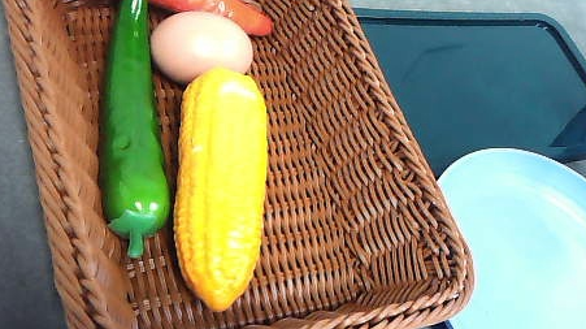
- To get to the green pepper near [133, 174], which way along the depth axis does the plate near [569, 289] move, closer to the camera or farther from it?
= closer
- State which way the green pepper near [133, 174] must move sideways for it to be horizontally centred in the photo.
= right
- To get to the plate near [569, 289] in this view, which way must the yellow corn near [222, 146] slide, left or right?
= right
- width of the yellow corn near [222, 146] less than 20mm? Reply YES or NO.
= NO.
- What displacement of the basket near [364, 263], in camera-frame left/right, up/down and forward/back, would make it coincide with the green pepper near [133, 174]? Report lengths in millimetres. A rough figure will do. Count right and down and forward as positive.
= -114, -47, -63
- in the picture, is the green pepper near [133, 174] down or up relative to the plate near [569, 289]?
= up
- To put the basket near [364, 263] at the yellow corn near [222, 146], which way in the frame must it move? Answer with up or down.
= up
